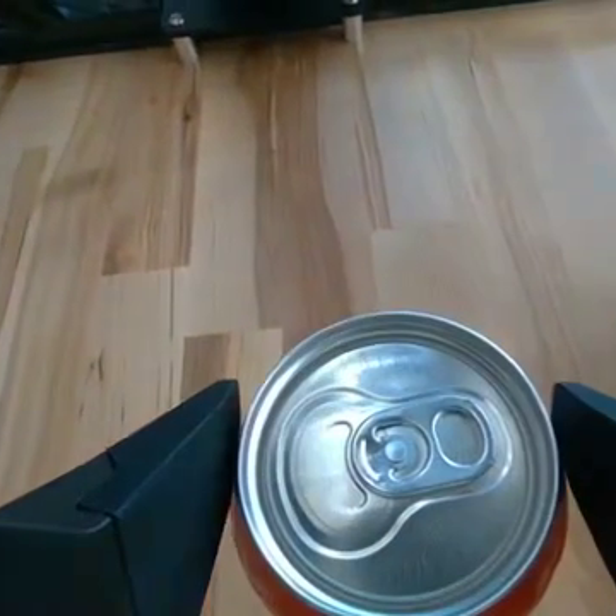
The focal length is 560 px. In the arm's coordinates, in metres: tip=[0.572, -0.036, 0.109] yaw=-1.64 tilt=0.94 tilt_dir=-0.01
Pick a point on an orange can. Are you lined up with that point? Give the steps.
Orange can: pixel (396, 461)
Spot straight below the gripper: (411, 404)
Gap right in the image ≈ -0.003 m
Gap up in the image ≈ -0.013 m
Image right, in the arm's axes = (cos(yaw), sin(yaw)) = (cos(-1.64), sin(-1.64)) = (-0.069, -0.998)
Image up, in the arm's axes = (-sin(yaw), cos(yaw)) = (0.998, -0.069)
Move = gap right × image right + gap up × image up = -0.003 × (-0.069, -0.998) + (-0.013) × (0.998, -0.069) = (-0.013, 0.004) m
New position = tip + move = (0.572, -0.036) + (-0.013, 0.004) = (0.559, -0.032) m
Length of the move = √((-0.013)² + 0.004²) = 0.014 m
Lined up (within 0.02 m)? 0.014 < 0.02, so yes
